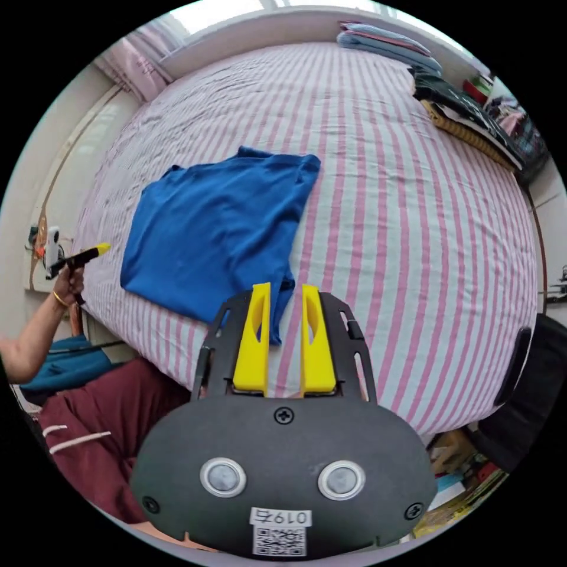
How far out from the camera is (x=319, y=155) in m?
0.228

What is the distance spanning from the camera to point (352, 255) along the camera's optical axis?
8.24 inches

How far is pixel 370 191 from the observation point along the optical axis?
20.5 cm

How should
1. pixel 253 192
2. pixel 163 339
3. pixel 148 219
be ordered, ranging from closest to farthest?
1. pixel 253 192
2. pixel 163 339
3. pixel 148 219

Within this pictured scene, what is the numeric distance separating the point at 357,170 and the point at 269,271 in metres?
0.215

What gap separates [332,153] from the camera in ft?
0.730

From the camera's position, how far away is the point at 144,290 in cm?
29.7

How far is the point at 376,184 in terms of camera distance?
0.667ft

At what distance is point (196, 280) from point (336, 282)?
0.226m

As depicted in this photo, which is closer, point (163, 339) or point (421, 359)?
point (421, 359)

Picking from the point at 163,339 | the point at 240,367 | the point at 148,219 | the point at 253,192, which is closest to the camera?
the point at 240,367

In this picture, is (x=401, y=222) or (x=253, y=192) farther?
(x=253, y=192)

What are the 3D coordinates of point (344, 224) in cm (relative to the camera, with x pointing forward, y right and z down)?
(21.4, 8.3, -8.7)

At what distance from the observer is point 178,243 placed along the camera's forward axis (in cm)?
27.3

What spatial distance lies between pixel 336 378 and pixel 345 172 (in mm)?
279

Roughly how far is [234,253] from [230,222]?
0.053m

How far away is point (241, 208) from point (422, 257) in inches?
11.09

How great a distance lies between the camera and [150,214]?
0.310 metres

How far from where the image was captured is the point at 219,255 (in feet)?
0.820

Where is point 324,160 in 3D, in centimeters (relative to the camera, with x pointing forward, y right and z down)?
(22.5, 6.5, -21.1)

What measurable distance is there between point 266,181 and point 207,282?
0.190m

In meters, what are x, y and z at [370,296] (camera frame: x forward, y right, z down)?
(0.200, 0.112, 0.012)
